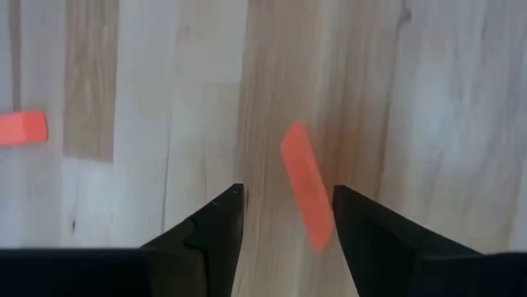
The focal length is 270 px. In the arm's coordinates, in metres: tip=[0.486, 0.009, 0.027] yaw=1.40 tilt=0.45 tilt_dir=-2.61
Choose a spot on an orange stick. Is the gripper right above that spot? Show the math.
Orange stick: pixel (305, 186)
Spot straight below the gripper: (302, 183)
Error right in the image ≈ 0.002 m
Error up in the image ≈ -0.002 m
Image right, in the arm's axes = (cos(yaw), sin(yaw)) = (cos(1.40), sin(1.40)) = (0.170, 0.985)
Image up, in the arm's axes = (-sin(yaw), cos(yaw)) = (-0.985, 0.170)
Move = error right × image right + error up × image up = 0.002 × (0.170, 0.985) + (-0.002) × (-0.985, 0.170) = (0.002, 0.002) m
New position = tip + move = (0.486, 0.009) + (0.002, 0.002) = (0.488, 0.011) m
Length of the move = √(0.002² + 0.002²) = 0.003 m
Lined up (within 0.02 m)? 0.003 < 0.02, so yes
